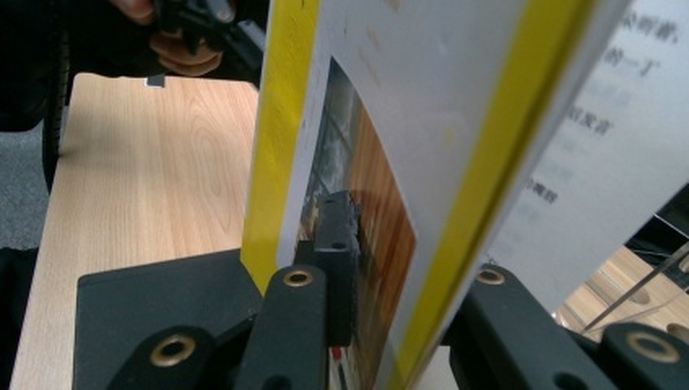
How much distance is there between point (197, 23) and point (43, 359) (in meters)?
0.197

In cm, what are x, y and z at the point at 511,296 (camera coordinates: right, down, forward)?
(3.2, 1.9, 6.7)

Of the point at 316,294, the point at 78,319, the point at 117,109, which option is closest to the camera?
the point at 316,294

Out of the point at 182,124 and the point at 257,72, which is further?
the point at 182,124

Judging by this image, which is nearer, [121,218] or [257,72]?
[257,72]

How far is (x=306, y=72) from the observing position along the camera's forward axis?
0.129 meters

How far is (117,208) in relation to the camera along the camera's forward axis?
11.30 inches

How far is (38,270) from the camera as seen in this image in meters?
0.230

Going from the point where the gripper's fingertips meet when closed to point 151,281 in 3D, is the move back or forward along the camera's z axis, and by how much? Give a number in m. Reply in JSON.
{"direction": "forward", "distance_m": 0.091}

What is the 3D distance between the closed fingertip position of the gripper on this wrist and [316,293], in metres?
0.050

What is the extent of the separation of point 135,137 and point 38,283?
0.608 feet

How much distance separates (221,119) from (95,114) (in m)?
0.132

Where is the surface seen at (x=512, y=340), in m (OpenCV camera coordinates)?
(0.026, 0.023, 0.055)

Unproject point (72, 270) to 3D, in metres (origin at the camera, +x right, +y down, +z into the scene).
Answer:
(-0.183, 0.051, 0.236)

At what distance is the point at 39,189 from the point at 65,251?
114.8cm

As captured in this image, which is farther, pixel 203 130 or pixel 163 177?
pixel 203 130

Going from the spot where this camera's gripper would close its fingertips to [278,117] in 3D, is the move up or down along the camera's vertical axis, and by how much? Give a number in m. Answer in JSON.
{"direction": "up", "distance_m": 0.040}

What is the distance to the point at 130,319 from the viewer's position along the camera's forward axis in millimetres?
183

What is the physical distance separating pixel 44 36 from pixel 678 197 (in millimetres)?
551

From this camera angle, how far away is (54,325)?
0.207 metres

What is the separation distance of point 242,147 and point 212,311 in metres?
0.240

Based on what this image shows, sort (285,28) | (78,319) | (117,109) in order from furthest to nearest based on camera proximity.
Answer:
(117,109) > (78,319) > (285,28)

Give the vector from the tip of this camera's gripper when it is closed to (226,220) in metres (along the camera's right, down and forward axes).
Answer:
(-0.111, 0.015, 0.196)

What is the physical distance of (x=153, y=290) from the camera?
19.9 cm

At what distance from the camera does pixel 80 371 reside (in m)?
0.159

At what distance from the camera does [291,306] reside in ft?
0.203

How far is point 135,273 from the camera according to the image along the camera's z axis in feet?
0.669
